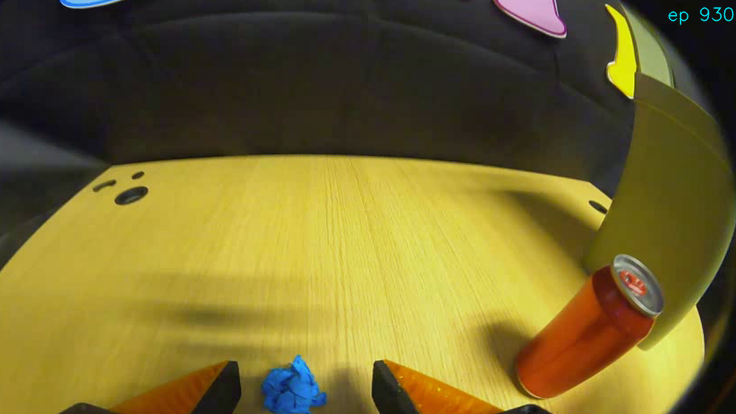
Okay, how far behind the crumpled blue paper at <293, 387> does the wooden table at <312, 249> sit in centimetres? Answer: Roughly 13.7 cm
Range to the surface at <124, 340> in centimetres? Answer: Roughly 13.2 cm
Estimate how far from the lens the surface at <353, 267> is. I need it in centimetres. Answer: Roughly 25.4 cm
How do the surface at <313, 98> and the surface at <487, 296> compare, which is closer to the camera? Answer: The surface at <487, 296>
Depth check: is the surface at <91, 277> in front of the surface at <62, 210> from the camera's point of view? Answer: Yes
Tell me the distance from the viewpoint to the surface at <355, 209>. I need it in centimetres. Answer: Roughly 34.4 cm
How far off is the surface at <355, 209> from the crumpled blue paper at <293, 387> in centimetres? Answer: Roughly 24.3 cm
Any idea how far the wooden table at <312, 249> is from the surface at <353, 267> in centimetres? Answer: Roughly 4.5 cm
